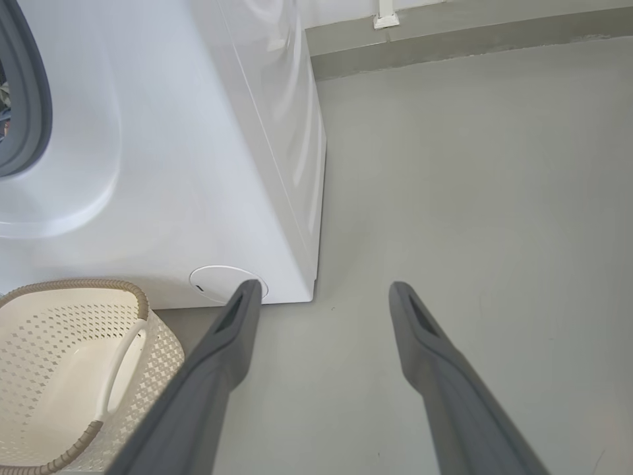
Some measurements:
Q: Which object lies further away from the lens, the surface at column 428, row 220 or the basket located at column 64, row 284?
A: The surface at column 428, row 220.
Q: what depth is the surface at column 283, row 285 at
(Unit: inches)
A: ~17.1 in.
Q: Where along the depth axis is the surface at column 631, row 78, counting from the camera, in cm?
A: ~63.3 cm.
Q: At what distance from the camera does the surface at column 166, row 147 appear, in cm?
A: ~26.3 cm.
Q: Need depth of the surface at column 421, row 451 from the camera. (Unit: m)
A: ~0.336 m.
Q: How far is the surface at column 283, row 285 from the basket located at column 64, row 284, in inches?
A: ~11.7 in.
